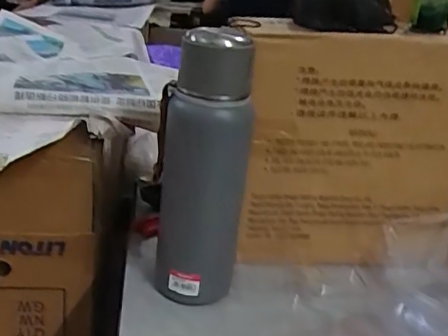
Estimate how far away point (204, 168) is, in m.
0.504
